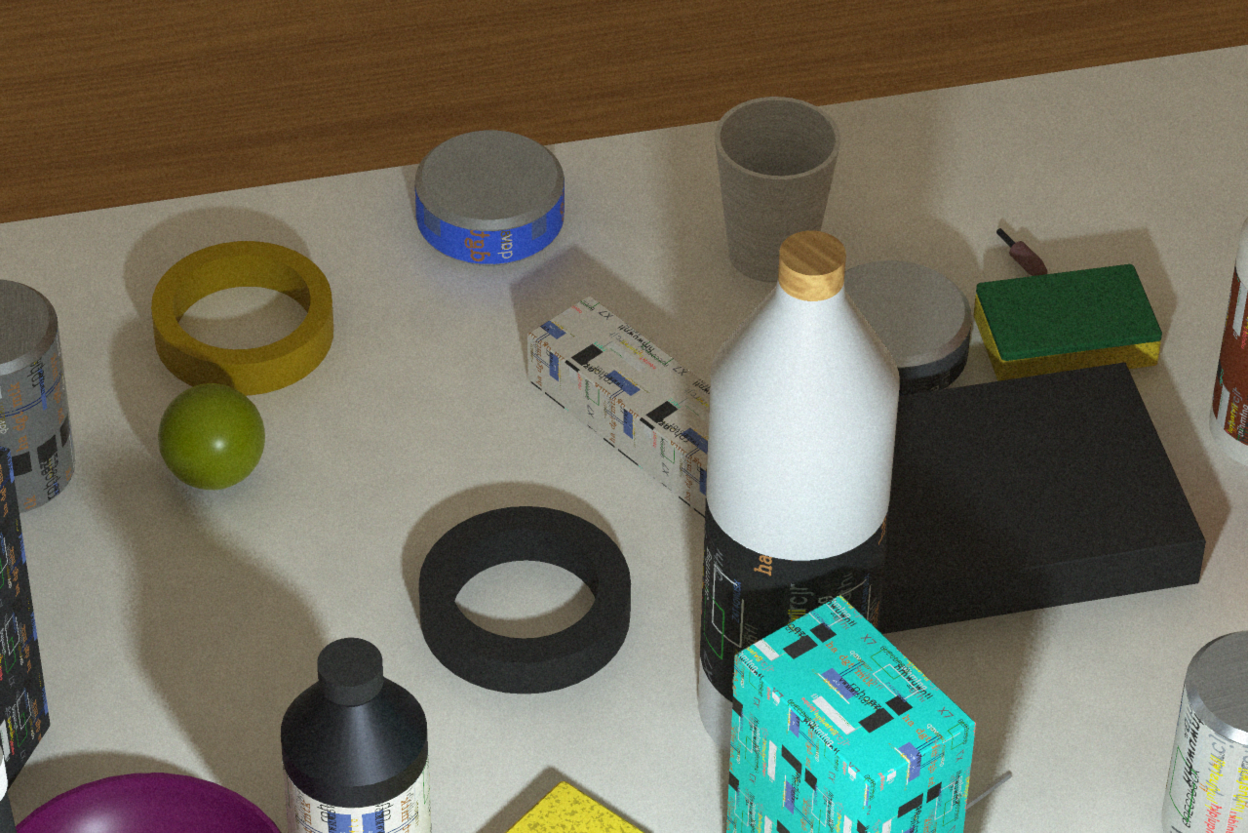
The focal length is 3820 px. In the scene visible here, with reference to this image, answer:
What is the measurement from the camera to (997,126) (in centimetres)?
226.0

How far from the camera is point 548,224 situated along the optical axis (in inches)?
85.22

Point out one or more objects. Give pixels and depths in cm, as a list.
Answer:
- can (489, 197): 215.8 cm
- sponge (1067, 322): 210.5 cm

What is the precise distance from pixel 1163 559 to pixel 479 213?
44.0cm

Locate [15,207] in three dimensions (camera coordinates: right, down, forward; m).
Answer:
(-0.497, -0.171, 3.117)

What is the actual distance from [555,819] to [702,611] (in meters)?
0.127

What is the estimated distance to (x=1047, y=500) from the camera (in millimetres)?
1997

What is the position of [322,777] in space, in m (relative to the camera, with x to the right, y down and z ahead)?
(-0.139, 0.166, 1.761)

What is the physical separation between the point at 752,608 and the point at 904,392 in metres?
0.288

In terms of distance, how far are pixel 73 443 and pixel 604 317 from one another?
0.295m

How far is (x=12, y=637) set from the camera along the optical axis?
1.847 meters

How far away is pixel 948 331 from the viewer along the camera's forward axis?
208.5cm

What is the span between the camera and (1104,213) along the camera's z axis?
2207mm

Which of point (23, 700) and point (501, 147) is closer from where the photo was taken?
point (23, 700)

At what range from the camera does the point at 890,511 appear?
1.990 m

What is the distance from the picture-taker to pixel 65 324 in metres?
2.132

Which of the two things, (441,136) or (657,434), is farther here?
(441,136)

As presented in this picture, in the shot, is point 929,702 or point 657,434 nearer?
point 929,702
